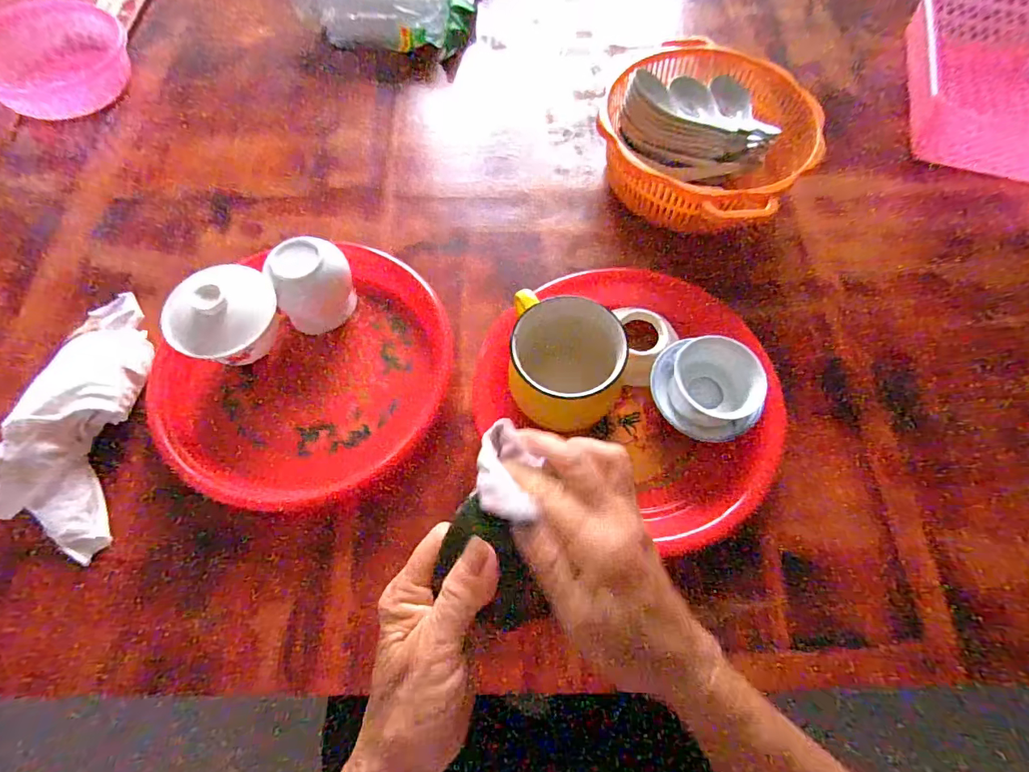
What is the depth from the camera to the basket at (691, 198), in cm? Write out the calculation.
Opposite edges: (597, 129), (824, 129)
Physical span across the view ≈ 23.8 cm
Span in the image = 824 − 597 = 227 px
Focal length ≈ 490 px
Distance = focal length × physical span ÷ span in the image = 490 × 23.8 ÷ 227 = 51.4 cm
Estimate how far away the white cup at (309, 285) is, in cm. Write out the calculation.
Opposite edges: (292, 238), (331, 331)
Physical span across the view ≈ 9.3 cm
Span in the image = √((331 − 292)² + (331 − 238)²) = 101 px
Distance = focal length × physical span ÷ span in the image = 490 × 9.3 ÷ 101 = 45.1 cm
